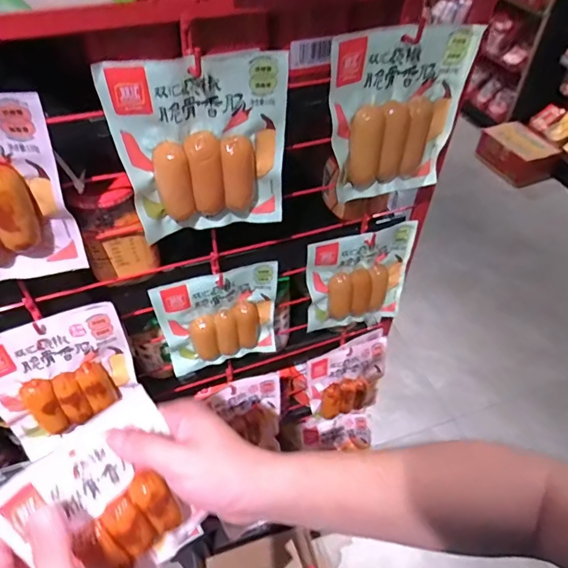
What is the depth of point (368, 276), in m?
0.54
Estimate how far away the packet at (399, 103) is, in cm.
39.5
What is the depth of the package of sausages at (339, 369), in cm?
68.4
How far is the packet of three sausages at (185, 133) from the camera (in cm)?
35.2
